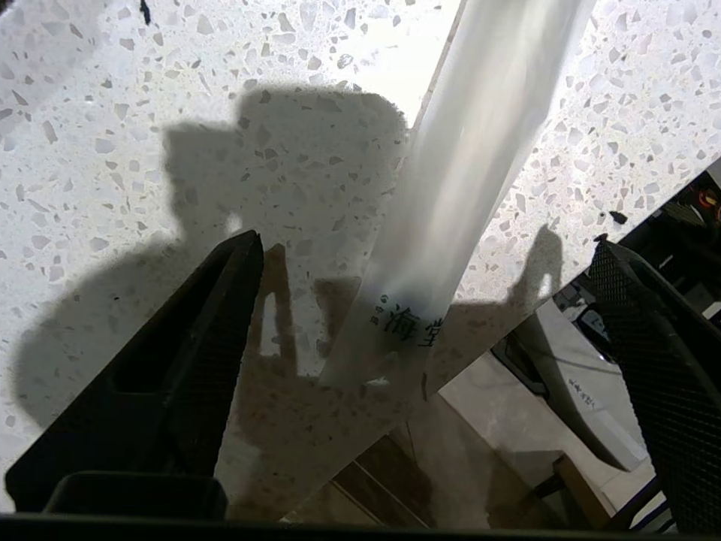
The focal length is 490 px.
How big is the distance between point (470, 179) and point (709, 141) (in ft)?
0.271

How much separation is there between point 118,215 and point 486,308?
11.5 centimetres

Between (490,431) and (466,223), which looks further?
(490,431)

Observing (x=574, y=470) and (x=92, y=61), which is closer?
(x=92, y=61)

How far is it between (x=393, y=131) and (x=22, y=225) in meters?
0.109

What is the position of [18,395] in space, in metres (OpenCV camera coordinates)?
(-0.107, 0.039, 0.158)

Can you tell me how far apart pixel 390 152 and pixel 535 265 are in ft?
0.191

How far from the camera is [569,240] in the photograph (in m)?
0.152

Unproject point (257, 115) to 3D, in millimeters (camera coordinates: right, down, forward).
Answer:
(-28, -43, 139)

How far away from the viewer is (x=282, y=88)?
138 mm

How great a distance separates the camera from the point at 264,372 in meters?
0.159

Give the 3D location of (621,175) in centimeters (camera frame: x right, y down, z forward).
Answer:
(8.0, -2.9, 14.7)

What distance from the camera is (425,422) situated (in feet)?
3.918

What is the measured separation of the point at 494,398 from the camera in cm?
120.2

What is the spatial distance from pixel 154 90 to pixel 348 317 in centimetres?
8.3

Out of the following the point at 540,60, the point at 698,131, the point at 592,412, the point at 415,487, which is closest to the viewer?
the point at 540,60

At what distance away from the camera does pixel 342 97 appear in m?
0.139

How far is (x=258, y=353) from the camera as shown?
15.7 cm

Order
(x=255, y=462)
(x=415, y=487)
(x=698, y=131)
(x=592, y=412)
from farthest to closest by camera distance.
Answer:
1. (x=415, y=487)
2. (x=592, y=412)
3. (x=255, y=462)
4. (x=698, y=131)

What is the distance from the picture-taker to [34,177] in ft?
0.464

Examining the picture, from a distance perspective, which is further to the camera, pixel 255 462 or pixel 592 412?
pixel 592 412

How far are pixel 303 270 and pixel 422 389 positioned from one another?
2.20 inches

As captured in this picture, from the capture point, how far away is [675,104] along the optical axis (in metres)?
0.141
